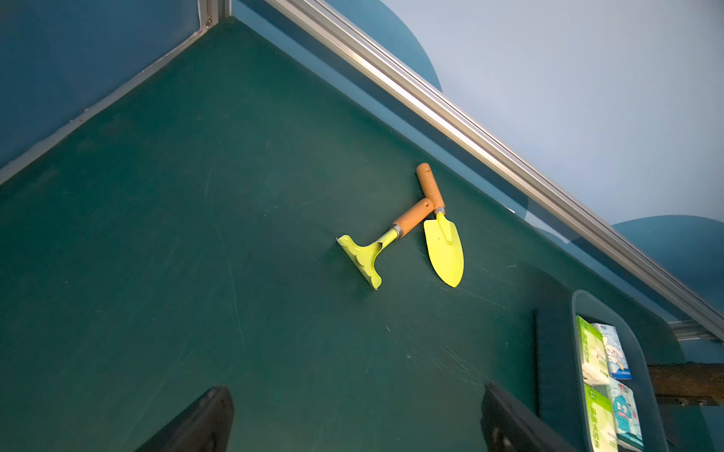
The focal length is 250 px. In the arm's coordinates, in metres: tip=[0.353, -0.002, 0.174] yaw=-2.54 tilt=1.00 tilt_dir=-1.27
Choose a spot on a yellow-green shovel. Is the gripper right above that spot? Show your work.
Yellow-green shovel: at (441, 231)
Where the gripper would land: (282, 380)
Gap right in the picture ≈ 0.197 m
Gap up in the picture ≈ 0.173 m
Picture right, in the arm's axes = (cos(yaw), sin(yaw)) = (cos(-2.54), sin(-2.54)) = (-0.824, -0.566)
Picture up, in the arm's axes = (-sin(yaw), cos(yaw)) = (0.566, -0.824)
Move = gap right * picture right + gap up * picture up = 0.197 * (-0.824, -0.566) + 0.173 * (0.566, -0.824) = (-0.064, -0.254) m
Goal = tip + move = (0.353, -0.002) + (-0.064, -0.254) = (0.289, -0.256) m
Distance to move = sqrt((-0.064)^2 + (-0.254)^2) = 0.262 m
Lined up (within 0.02 m)? 0.262 >= 0.02, so no
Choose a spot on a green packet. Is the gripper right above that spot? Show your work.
Green packet: at (602, 430)
Where the gripper would land: (282, 380)
Gap right in the picture ≈ 0.374 m
Gap up in the picture ≈ -0.056 m
Picture right, in the arm's axes = (cos(yaw), sin(yaw)) = (cos(-2.54), sin(-2.54)) = (-0.824, -0.566)
Picture up, in the arm's axes = (-sin(yaw), cos(yaw)) = (0.566, -0.824)
Move = gap right * picture right + gap up * picture up = 0.374 * (-0.824, -0.566) + (-0.056) * (0.566, -0.824) = (-0.340, -0.166) m
Goal = tip + move = (0.353, -0.002) + (-0.340, -0.166) = (0.013, -0.168) m
Distance to move = sqrt((-0.340)^2 + (-0.166)^2) = 0.378 m
Lined up (within 0.02 m)? 0.378 >= 0.02, so no
